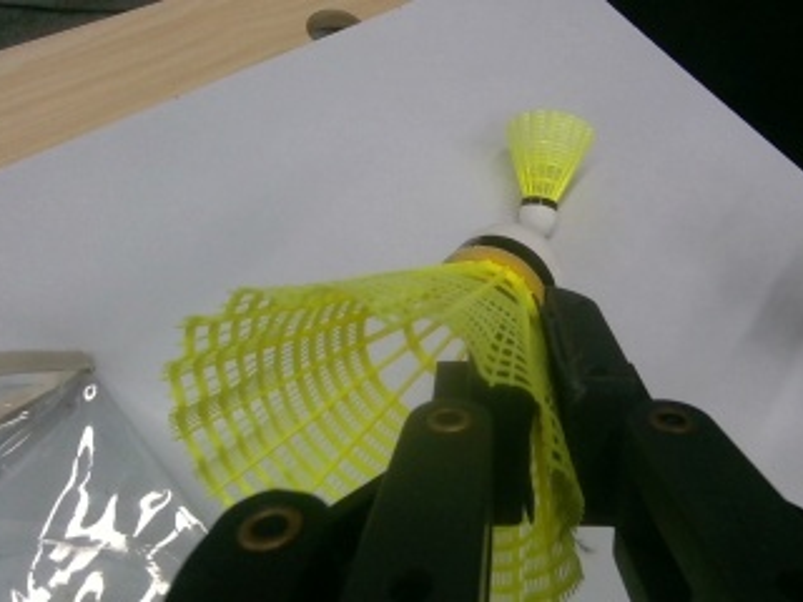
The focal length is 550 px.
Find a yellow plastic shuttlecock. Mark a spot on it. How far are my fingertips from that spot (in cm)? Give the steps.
Where the fingertips would meet: at (525, 332), depth ≈ 11.2 cm
Yellow plastic shuttlecock: at (550, 134), depth ≈ 36.8 cm
Forward = object depth - fingertip depth = 36.8 - 11.2 = 25.6 cm
Right of the fingertips ≈ 4.2 cm
Down from the fingertips ≈ -11.9 cm
Straight-line distance = sqrt(forward^2 + right^2 + down^2) = sqrt(25.6^2 + 4.2^2 + (-11.9)^2) = 28.5 cm
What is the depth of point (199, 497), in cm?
26.3
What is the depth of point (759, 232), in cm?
45.6
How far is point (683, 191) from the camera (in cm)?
45.2
